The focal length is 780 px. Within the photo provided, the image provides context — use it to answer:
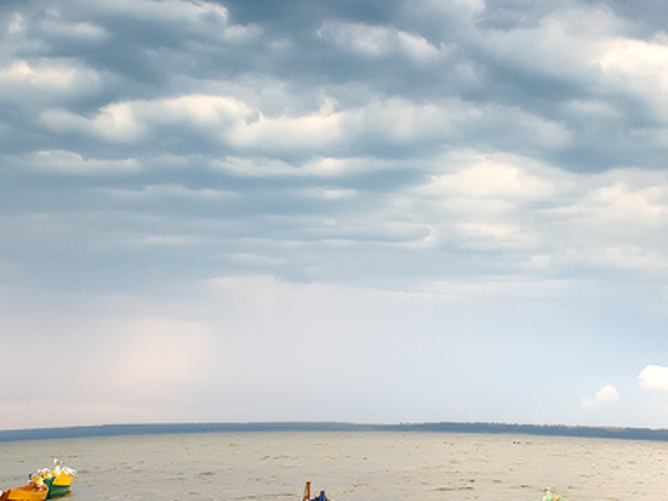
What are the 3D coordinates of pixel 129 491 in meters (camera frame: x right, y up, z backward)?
(-14.48, -17.29, -56.16)

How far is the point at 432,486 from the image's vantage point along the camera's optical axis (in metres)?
63.2

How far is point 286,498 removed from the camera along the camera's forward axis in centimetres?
5102

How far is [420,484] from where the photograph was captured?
6511 centimetres

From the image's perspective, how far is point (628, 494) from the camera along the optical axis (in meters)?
61.0

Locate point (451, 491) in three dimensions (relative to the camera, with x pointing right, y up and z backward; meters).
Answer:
(9.01, -18.36, -58.17)

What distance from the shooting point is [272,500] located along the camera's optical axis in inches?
1937

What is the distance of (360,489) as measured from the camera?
60242mm

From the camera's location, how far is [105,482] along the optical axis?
64.3 m

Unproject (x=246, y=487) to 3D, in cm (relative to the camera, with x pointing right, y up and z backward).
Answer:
(-655, -1810, -5912)

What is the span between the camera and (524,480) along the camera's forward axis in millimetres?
73071

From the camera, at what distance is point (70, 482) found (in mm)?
55489
